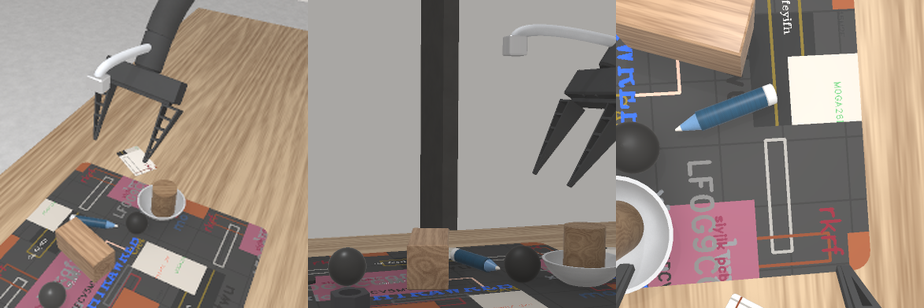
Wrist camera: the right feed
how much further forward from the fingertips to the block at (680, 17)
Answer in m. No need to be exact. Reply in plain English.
To be level with the block at (680, 17), the gripper must still advance 0.13 metres.
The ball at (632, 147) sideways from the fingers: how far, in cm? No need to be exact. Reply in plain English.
For the fingers to line up with the ball at (632, 147), the hand should shift 8 centimetres to the left.
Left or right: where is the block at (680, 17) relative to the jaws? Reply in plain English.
Horizontally, the block at (680, 17) is offset from the gripper to the left.
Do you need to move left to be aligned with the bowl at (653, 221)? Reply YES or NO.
YES
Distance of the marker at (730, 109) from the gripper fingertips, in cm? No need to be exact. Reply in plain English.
The separation between the fingertips and the marker at (730, 109) measures 13 centimetres.
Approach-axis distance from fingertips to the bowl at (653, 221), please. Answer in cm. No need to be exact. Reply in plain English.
The forward distance from the fingertips along the gripper's axis to the bowl at (653, 221) is 8 centimetres.
